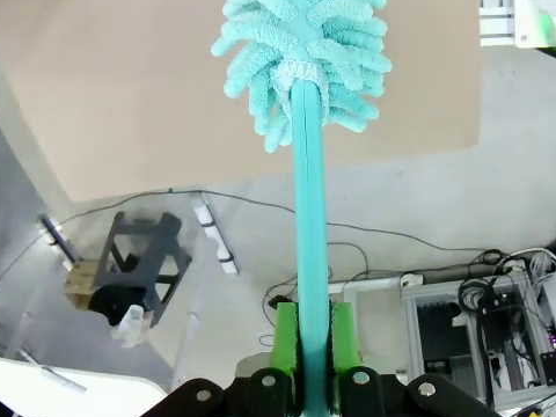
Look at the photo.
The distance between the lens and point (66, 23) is forty-three centimetres.
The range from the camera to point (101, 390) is one hundred fifteen centimetres.
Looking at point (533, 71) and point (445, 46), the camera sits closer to point (445, 46).
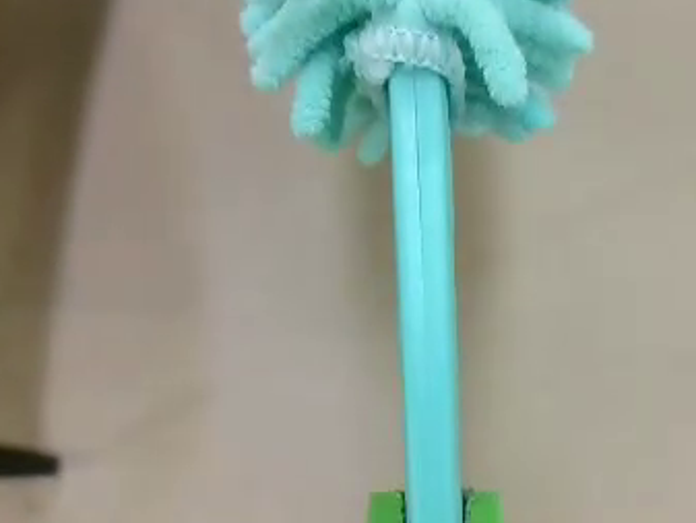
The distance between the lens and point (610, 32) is forty-three centimetres.
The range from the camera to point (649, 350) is thirty-eight centimetres.
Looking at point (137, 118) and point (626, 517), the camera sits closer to point (626, 517).
